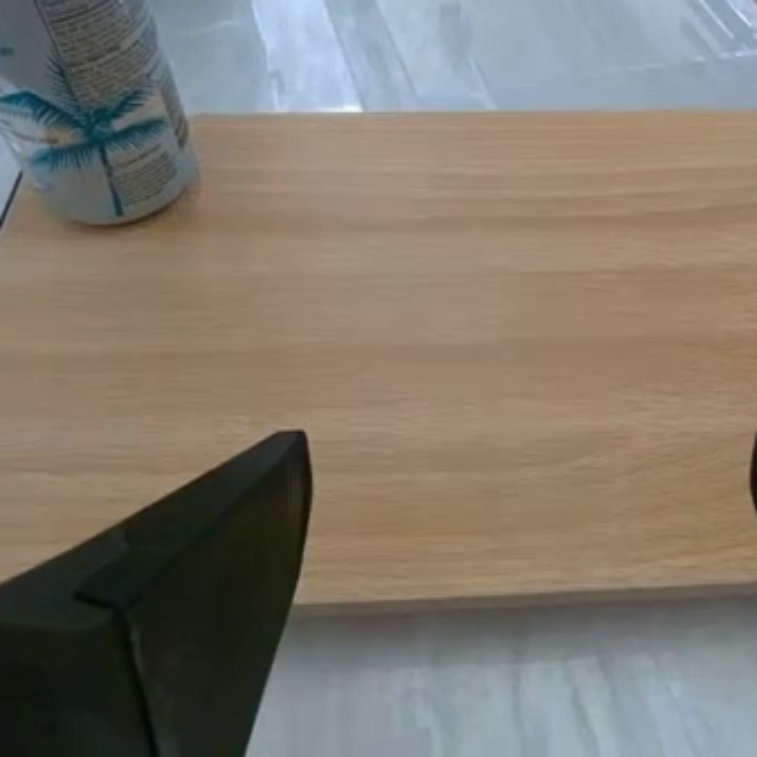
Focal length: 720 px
Input: Side offset from my fingertips to the can at (39, 12), in cm?
Output: The TCP must translate sideways to align with the can at (39, 12), by 12.2 centimetres to the left.
Input: Going 23 centimetres along the direction the fingers point: short of the can at (39, 12) still? Reply YES or NO.
Output: NO
Input: In the hand cam, gripper up or down to aim squarely at the can at (39, 12)?
Output: In image space, the end effector points at the can at (39, 12) after moving up.
